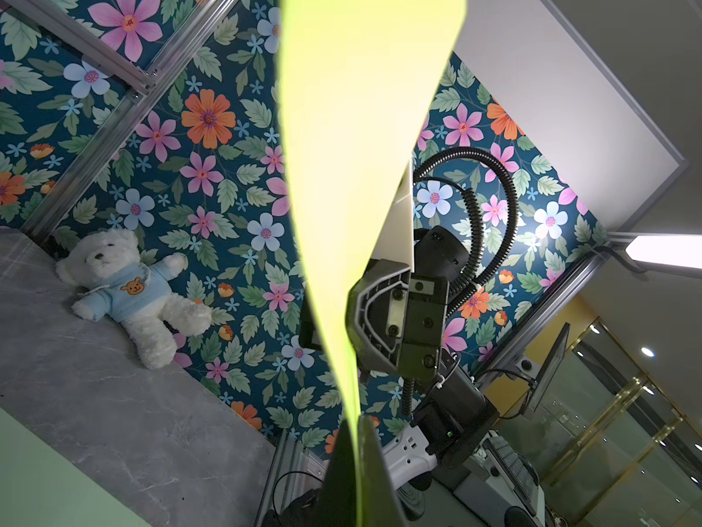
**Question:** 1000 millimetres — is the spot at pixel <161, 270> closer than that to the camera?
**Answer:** yes

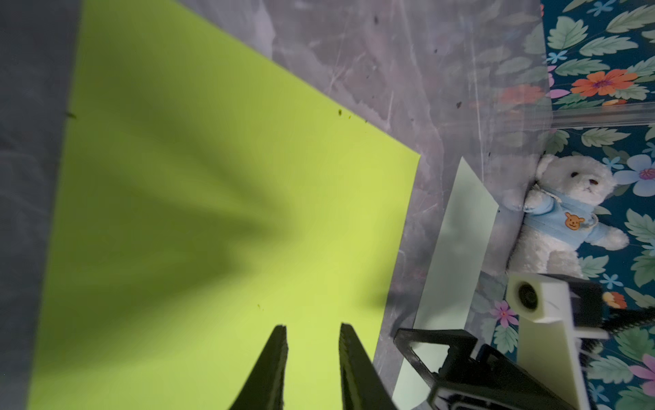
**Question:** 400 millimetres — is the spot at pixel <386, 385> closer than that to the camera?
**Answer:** yes

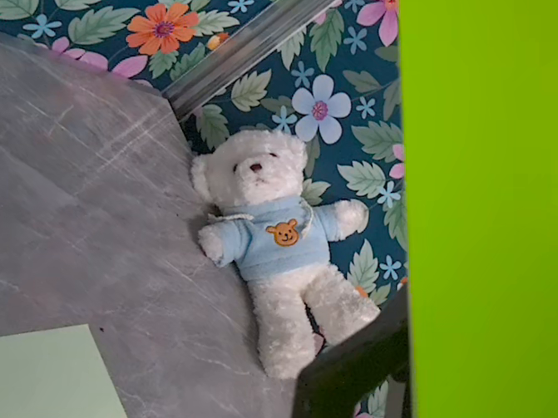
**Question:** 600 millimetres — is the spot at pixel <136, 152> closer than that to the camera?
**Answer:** no

